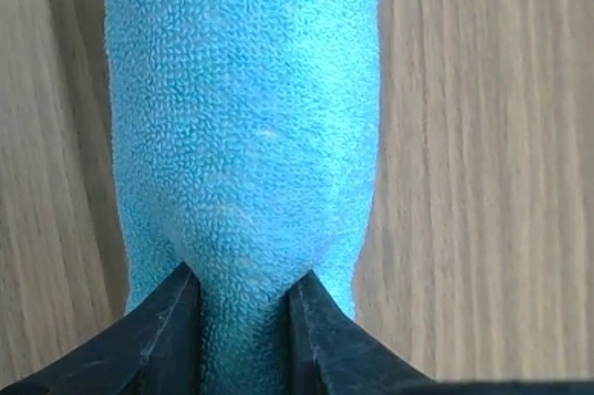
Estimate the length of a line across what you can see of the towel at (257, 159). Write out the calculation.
True span ≈ 5.6 cm
Edges: (114, 159), (375, 159)
Apparent span = 375 - 114 = 261 px
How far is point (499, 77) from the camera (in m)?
0.197
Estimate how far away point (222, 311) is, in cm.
11.9
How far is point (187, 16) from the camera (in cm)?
10.8
